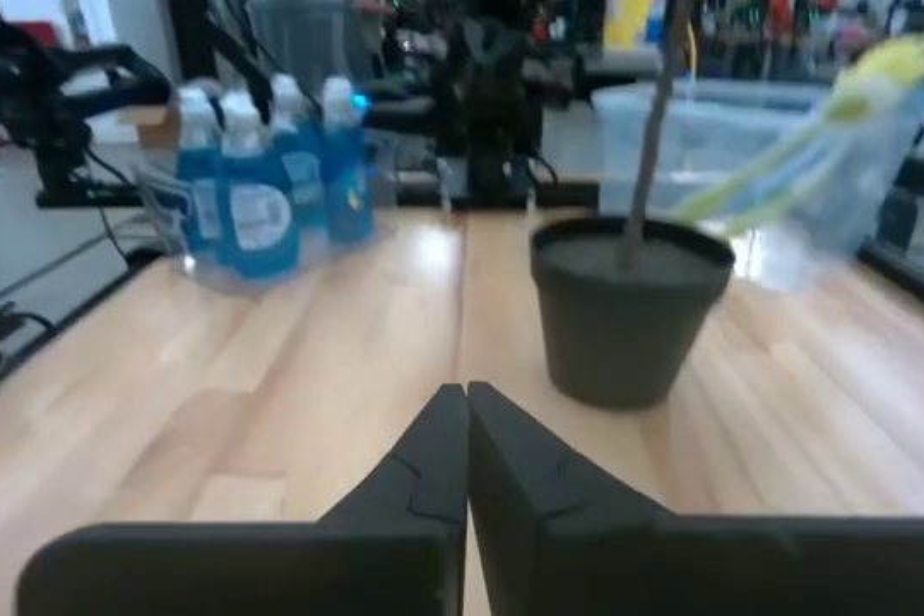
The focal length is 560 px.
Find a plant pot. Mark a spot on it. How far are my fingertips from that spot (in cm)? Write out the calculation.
Where the fingertips would meet: pixel (468, 405), depth: about 10.9 cm
Plant pot: pixel (621, 315), depth: about 30.8 cm
Forward = object depth - fingertip depth = 30.8 - 10.9 = 19.9 cm
Right of the fingertips: about 10.5 cm
Down from the fingertips: about -1.6 cm
Total distance = sqrt(forward^2 + right^2 + down^2) = sqrt(19.9^2 + 10.5^2 + (-1.6)^2) = 22.6 cm
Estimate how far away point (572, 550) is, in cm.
5.3
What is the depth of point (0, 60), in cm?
65.8
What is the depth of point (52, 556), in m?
0.035
